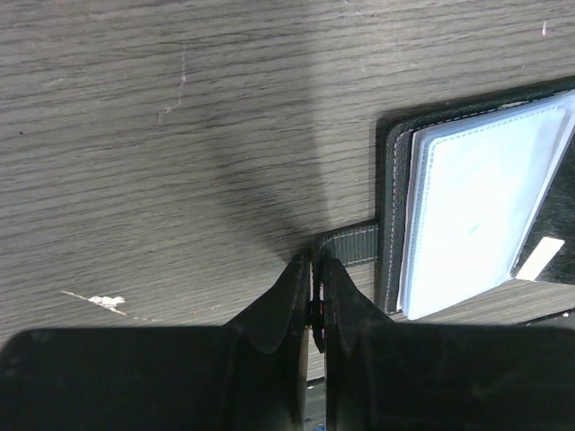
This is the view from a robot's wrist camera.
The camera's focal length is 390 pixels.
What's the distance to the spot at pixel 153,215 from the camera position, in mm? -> I'd estimate 124 millimetres.
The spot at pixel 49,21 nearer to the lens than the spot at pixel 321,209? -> yes
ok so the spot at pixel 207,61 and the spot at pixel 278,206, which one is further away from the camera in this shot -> The spot at pixel 278,206, I'd say.
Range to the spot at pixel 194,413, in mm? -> Maybe 32 millimetres.
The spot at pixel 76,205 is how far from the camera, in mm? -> Looks like 117 millimetres.
